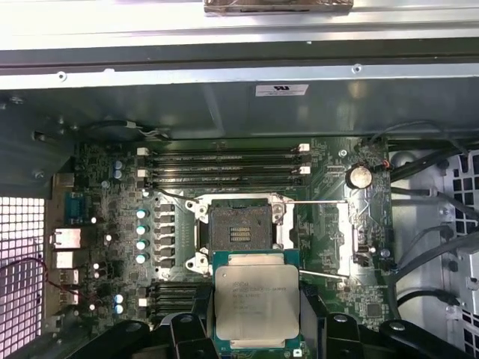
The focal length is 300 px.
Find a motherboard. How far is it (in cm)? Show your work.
Location: (167, 217)
Opposite edges: (55, 250), (393, 246)
Apparent span = √((393 - 55)² + (250 - 246)²) = 338 px
Actual span ≈ 30.2 cm
Distance = focal length × actual span / apparent span = 300 × 30.2 / 338 = 26.8 cm
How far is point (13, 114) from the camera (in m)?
0.177
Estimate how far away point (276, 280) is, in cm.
15.3
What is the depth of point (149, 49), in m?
0.138
